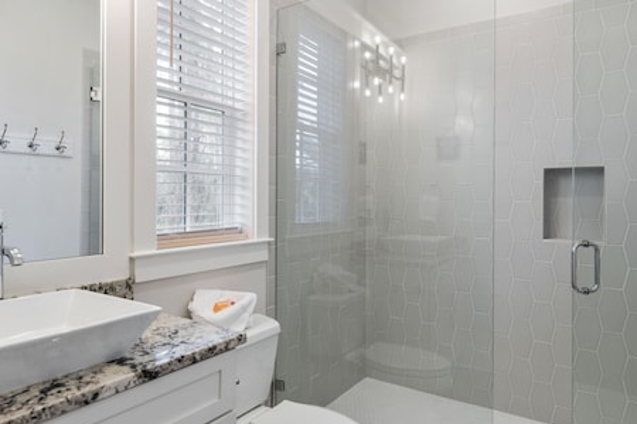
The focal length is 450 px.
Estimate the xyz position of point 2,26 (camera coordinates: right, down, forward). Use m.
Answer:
(-0.90, -0.53, 1.23)

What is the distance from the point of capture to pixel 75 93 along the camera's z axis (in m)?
1.40

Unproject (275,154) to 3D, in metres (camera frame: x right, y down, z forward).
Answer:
(-0.22, -0.29, 2.22)

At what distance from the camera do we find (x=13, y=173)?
4.16ft

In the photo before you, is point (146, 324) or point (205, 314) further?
point (205, 314)

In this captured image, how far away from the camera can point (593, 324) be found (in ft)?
6.86

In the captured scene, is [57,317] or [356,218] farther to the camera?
[356,218]

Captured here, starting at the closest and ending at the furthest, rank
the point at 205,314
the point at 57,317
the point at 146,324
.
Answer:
the point at 146,324 < the point at 57,317 < the point at 205,314

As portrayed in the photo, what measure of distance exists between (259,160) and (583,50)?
5.40ft

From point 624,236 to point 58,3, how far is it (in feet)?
7.83

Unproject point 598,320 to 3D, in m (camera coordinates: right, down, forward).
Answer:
(1.27, 0.49, 2.08)

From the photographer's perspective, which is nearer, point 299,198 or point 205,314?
point 205,314

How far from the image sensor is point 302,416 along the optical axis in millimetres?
1677

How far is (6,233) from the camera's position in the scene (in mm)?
1242

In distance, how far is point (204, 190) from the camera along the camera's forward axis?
193cm

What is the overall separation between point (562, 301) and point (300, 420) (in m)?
1.55

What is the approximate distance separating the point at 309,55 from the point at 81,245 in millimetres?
1440

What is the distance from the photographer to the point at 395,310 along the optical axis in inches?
89.7

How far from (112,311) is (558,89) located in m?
2.33

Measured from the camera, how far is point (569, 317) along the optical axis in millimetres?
2370

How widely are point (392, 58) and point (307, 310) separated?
4.42 feet

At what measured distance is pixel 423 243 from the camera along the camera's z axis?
216 centimetres

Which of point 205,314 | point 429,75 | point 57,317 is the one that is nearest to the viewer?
point 57,317
